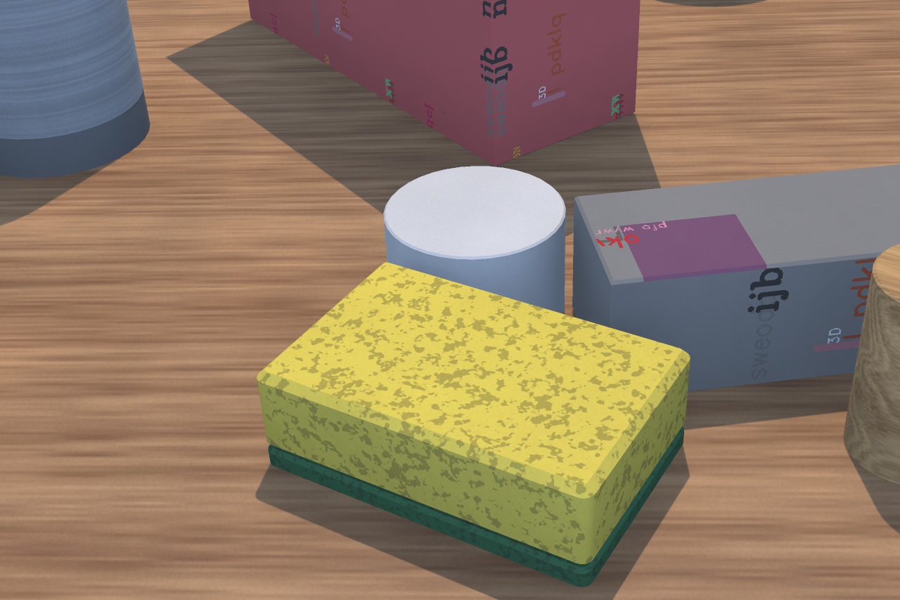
**Question:** I'd like the distance from the camera to the cylinder seen at (482, 232).
**Answer:** 33.6 cm

**Question:** I'd like the distance from the camera to the point at (466, 428).
**Answer:** 27.5 cm

**Question:** I'd like the distance from the camera to the sponge seen at (479, 417).
**Answer:** 27.8 cm

